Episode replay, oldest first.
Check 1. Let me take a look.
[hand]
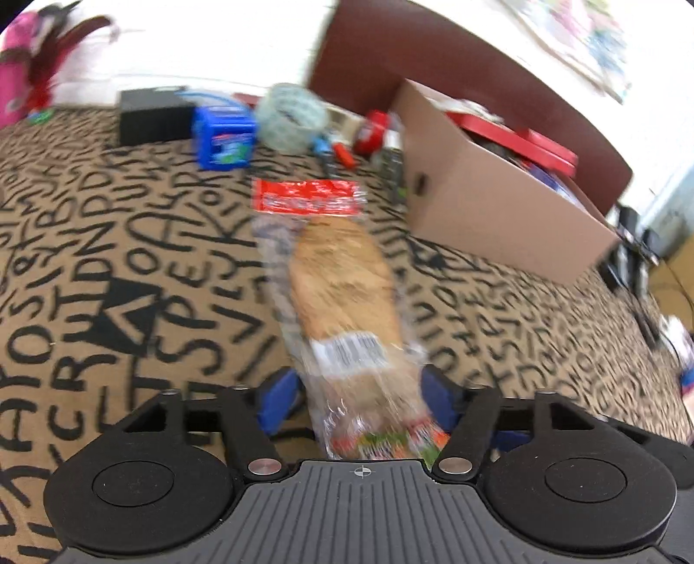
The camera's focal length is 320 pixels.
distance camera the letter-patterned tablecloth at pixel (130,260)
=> ~7.3 inches
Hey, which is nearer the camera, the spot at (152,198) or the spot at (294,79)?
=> The spot at (152,198)
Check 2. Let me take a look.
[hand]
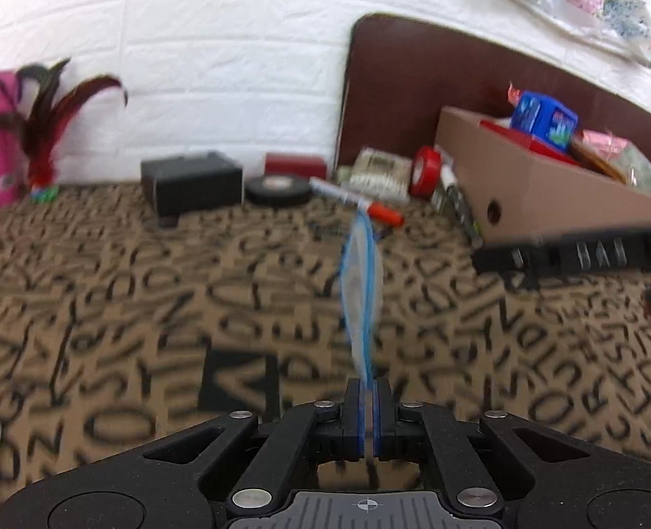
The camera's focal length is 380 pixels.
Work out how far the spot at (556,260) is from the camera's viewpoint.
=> ~5.8 inches
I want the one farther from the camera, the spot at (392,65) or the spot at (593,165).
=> The spot at (392,65)
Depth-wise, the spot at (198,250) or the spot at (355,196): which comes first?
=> The spot at (198,250)
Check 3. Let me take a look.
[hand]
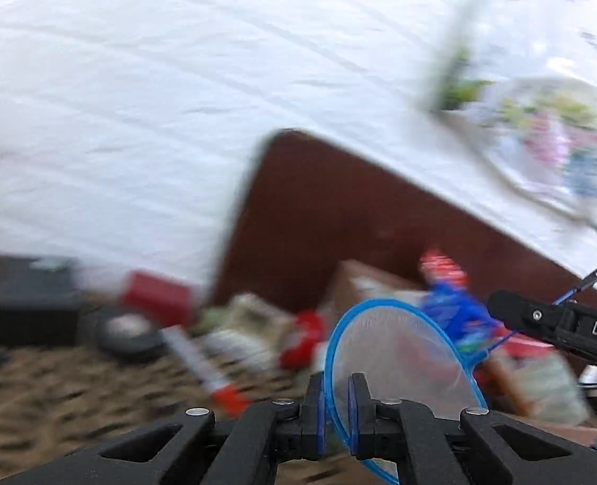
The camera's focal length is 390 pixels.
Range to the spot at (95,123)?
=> ~15.1 inches
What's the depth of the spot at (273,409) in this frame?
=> ~3.9 inches
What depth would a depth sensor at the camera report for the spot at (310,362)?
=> ~16.4 inches
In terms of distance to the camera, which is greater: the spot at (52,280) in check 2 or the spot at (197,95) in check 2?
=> The spot at (197,95) in check 2
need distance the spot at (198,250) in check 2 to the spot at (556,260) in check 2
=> ~10.8 inches
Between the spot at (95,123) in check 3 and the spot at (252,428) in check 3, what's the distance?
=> ~16.2 inches
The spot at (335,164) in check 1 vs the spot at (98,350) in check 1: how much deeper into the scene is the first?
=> ~9.2 inches
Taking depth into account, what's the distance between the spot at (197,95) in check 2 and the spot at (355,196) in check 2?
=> ~10.5 inches
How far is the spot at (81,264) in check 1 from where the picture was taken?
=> ~6.4 inches
